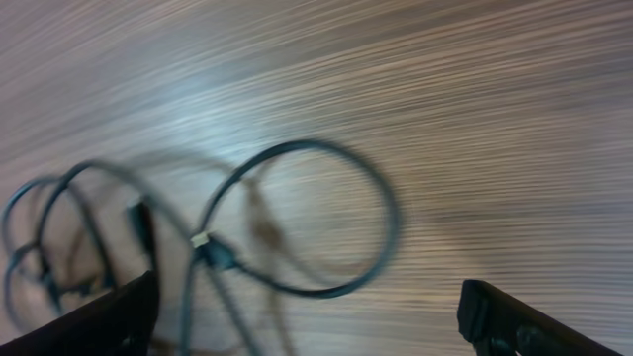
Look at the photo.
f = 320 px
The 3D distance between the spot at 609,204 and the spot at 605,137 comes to 0.030 m.
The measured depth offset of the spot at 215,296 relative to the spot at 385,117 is 0.058 m.
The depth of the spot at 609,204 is 0.145 m.
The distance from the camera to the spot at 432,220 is 0.174 m.
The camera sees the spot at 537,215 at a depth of 0.156 m.
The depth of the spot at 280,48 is 0.192 m.
